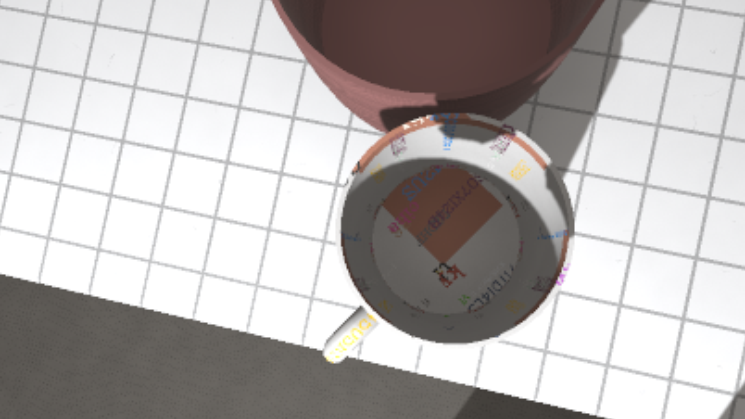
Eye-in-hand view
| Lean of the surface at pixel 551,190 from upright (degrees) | 1 degree |
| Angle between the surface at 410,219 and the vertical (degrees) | 90 degrees |
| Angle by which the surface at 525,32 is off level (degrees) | 0 degrees |
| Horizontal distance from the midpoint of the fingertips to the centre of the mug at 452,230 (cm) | 5.8 centimetres |
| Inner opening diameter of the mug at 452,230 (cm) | 7.7 centimetres |
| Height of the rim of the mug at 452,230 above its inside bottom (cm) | 8.1 centimetres |
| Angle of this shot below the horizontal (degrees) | 82 degrees |
